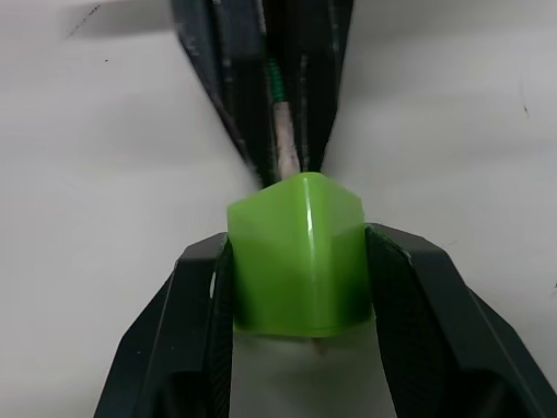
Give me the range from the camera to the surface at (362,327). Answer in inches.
About 3.6 inches

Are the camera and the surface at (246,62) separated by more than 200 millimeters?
No

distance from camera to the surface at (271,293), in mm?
About 82 millimeters

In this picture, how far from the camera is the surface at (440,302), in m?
About 0.065 meters

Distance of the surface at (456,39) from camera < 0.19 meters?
Yes

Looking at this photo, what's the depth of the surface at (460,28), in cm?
About 11.6 centimeters

